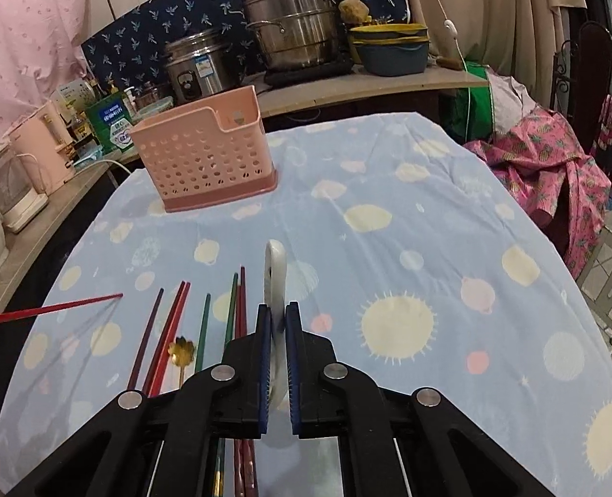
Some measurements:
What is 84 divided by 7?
84 divided by 7 is 12.
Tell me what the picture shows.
A black gripper holds a pale spoon above a cloth-covered table with chopsticks and a basket on it, with cookware on a counter behind.
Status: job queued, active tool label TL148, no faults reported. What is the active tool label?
The active tool label is TL148.
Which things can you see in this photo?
There are chopsticks, a gold spoon, a white spoon in a gripper, a pink basket, a patterned tablecloth, metal pots, a green packet and some fabric.
The small gold flower-bowled spoon at column 178, row 350 further away than the spot at column 468, row 137? (yes/no)
no
How far does the white ceramic soup spoon at column 275, row 270 lie from the point of view of this shot? I need it in cm. Just the number.
11.6
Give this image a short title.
Gripper sorting utensils on a kitchen table
